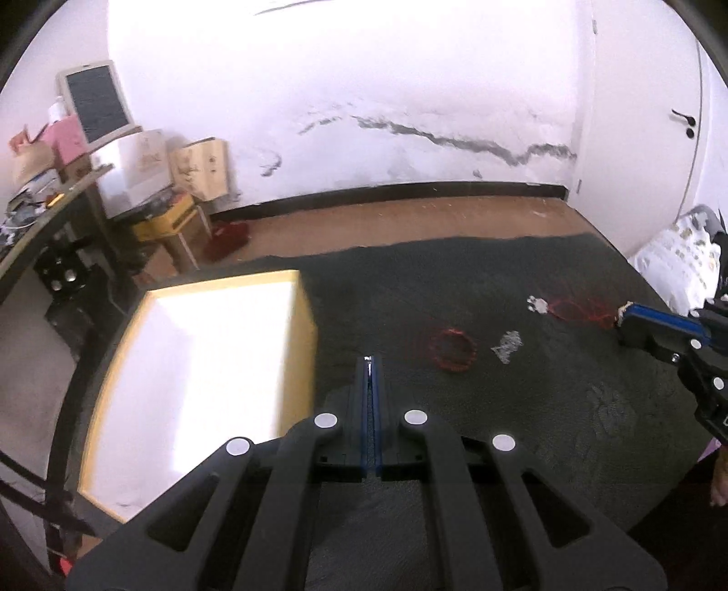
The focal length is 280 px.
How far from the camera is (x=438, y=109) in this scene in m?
1.276

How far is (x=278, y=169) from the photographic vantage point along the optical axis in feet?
4.769

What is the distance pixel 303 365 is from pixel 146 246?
128.8 cm

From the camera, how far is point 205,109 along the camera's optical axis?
3.661 feet

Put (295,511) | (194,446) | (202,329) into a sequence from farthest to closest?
(202,329)
(194,446)
(295,511)

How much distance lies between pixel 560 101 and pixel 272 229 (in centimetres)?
204.6

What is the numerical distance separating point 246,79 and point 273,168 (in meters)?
0.574

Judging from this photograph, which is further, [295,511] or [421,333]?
[421,333]

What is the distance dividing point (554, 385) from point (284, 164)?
1603mm

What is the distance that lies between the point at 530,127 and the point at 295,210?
1615mm

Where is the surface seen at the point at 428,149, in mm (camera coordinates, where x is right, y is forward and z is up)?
(369, 1444, 841)

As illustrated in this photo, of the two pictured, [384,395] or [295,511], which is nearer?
[295,511]

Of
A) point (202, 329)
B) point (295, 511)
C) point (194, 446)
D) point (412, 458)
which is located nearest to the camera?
point (295, 511)

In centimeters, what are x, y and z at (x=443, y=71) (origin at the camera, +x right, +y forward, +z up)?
(42.4, 111.3, 120.4)

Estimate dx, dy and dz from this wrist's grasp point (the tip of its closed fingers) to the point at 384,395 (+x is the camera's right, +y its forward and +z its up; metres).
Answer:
(0.007, -0.038, -0.001)

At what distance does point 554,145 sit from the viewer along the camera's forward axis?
1.378 metres

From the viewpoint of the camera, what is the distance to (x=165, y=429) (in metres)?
0.277

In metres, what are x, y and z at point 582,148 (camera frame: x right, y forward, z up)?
(1.463, 1.257, 0.979)

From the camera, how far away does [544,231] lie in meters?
1.343

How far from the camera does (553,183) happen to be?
5.158 feet

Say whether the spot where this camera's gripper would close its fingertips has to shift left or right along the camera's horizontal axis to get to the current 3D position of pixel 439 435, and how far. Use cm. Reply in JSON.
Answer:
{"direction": "right", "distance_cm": 2.1}

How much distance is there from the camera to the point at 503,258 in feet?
1.576

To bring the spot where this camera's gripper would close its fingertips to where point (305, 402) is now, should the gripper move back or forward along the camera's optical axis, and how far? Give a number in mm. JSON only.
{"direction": "forward", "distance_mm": 159}

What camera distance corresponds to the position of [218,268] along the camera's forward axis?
1.789 feet

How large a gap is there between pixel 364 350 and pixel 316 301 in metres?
0.124

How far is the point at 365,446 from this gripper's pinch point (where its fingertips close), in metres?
0.058

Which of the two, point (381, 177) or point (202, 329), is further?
point (381, 177)
